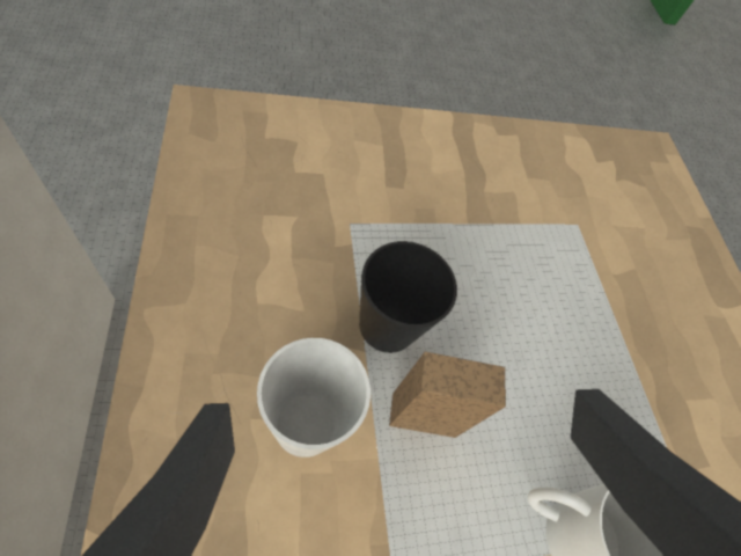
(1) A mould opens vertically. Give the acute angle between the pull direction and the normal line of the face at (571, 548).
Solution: About 86 degrees
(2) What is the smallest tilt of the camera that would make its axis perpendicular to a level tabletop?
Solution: About 31 degrees
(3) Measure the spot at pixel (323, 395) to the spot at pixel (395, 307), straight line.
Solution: About 129 mm
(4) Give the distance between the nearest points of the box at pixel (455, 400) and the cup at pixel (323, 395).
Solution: About 38 mm
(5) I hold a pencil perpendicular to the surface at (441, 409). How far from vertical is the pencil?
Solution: About 90 degrees
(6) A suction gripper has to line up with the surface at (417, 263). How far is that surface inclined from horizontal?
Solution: About 82 degrees
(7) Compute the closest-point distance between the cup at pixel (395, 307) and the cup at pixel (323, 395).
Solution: About 49 mm
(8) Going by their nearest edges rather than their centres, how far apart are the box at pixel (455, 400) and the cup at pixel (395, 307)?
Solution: About 30 mm
